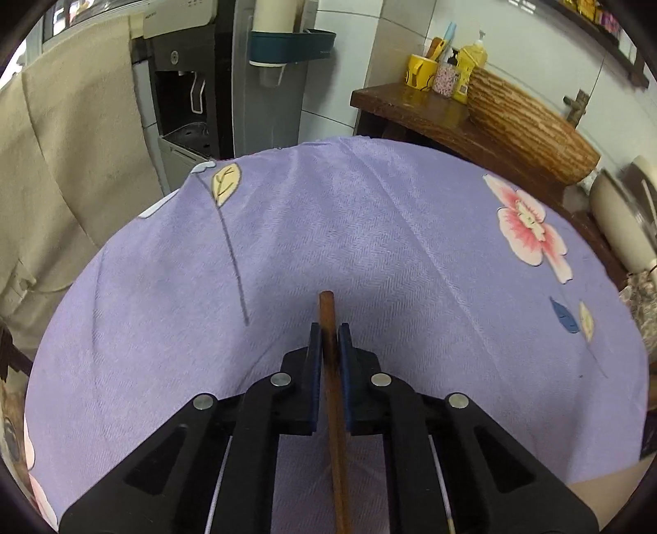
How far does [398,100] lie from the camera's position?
0.44 meters

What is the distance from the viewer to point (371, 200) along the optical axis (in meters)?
0.20

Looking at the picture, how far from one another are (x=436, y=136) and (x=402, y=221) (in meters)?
0.34

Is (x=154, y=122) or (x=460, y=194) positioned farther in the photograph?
(x=154, y=122)

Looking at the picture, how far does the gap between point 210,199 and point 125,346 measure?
122 mm

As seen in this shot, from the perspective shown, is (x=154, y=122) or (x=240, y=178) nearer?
(x=240, y=178)

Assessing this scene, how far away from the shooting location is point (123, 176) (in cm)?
52.1

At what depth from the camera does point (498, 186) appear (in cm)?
26.2

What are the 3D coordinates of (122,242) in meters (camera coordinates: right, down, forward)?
(-0.154, -0.017, 0.142)

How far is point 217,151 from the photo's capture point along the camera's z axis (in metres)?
0.47

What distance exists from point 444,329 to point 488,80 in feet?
1.73

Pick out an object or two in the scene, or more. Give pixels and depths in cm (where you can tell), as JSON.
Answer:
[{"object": "brown wooden chopstick", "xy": [327, 302], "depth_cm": 13.4}, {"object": "water dispenser", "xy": [185, 82]}, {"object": "purple flowered tablecloth", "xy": [370, 230], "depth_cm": 17.8}, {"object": "yellow cup", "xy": [421, 70], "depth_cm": 52.3}]

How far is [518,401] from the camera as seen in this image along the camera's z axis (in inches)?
4.66

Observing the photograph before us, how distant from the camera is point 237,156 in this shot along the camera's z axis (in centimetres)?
51.2

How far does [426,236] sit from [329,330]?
4.32 inches

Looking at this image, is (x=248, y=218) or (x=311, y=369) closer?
(x=311, y=369)

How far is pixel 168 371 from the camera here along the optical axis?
0.11 metres

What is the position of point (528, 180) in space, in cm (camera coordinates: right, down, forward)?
(37.6, -16.1, 34.3)
